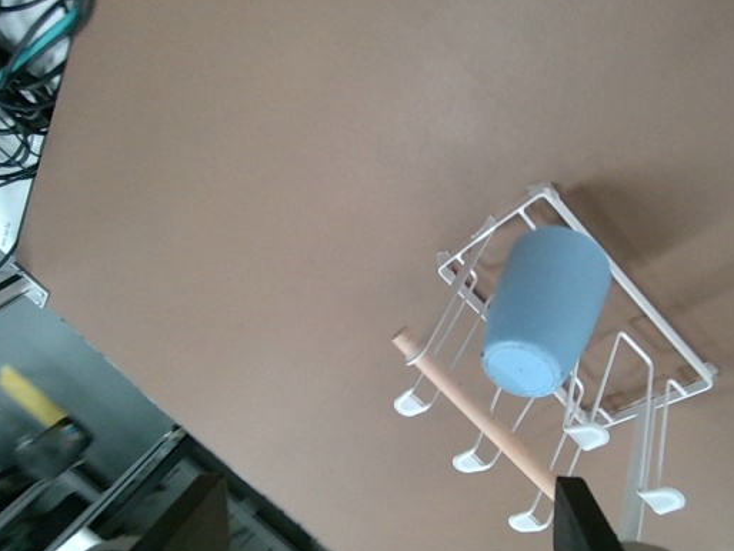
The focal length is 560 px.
Exercise: find the lateral displacement from the fingertips to the cup @ (x=543, y=313). Use a full sentence.
Answer: The left/right displacement of the cup @ (x=543, y=313) relative to the tool tip is 82 millimetres to the right.
distance from fingertips to the pale wooden rod @ (x=479, y=420)? Use a full sentence.
Answer: The distance from the fingertips to the pale wooden rod @ (x=479, y=420) is 203 millimetres.
Advance the TCP 400 millimetres along its approach direction: would it remain short of the cup @ (x=543, y=313)?
Answer: No.
up or down in the picture so the gripper points at the cup @ (x=543, y=313)
Use a full sentence.
Answer: As shown by the wrist cam, the gripper reaches the cup @ (x=543, y=313) in aim by moving up.
